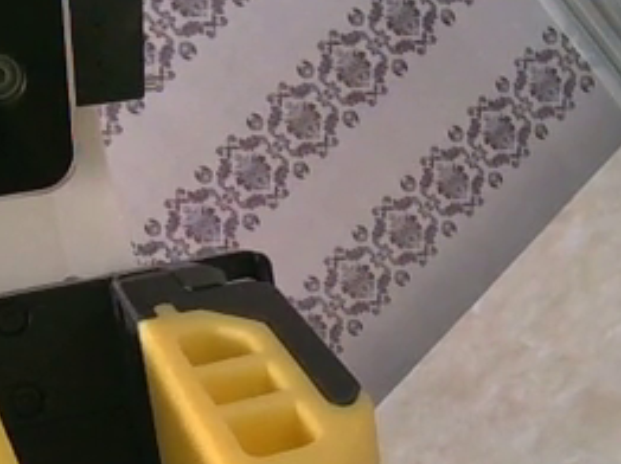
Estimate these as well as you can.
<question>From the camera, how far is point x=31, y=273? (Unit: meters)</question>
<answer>0.168 m, roughly.</answer>
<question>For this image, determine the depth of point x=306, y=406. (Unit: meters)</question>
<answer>About 0.129 m from the camera.</answer>
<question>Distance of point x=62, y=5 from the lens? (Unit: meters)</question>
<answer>Around 0.153 m.</answer>
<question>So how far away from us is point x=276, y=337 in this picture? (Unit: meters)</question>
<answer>It's 0.145 m away.</answer>
